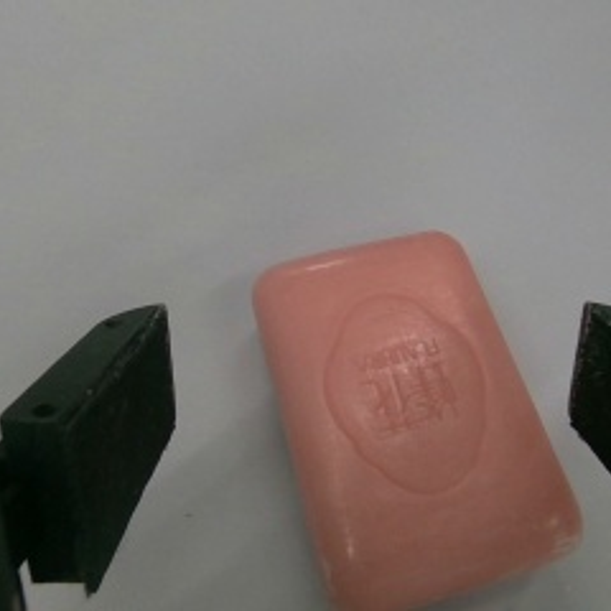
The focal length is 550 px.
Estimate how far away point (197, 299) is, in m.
0.155
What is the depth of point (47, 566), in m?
0.068
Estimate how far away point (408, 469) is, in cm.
10.8
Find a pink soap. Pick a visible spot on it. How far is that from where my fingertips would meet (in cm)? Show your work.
Where the fingertips would meet: pixel (363, 342), depth ~ 11.4 cm
Pink soap: pixel (441, 510), depth ~ 10.5 cm
Ahead = object depth - fingertip depth = 10.5 - 11.4 = -0.9 cm
Right of the fingertips ~ 1.4 cm
Down from the fingertips ~ 3.2 cm
Straight-line distance = sqrt(ahead**2 + right**2 + down**2) = sqrt((-0.9)**2 + 1.4**2 + 3.2**2) = 3.6 cm
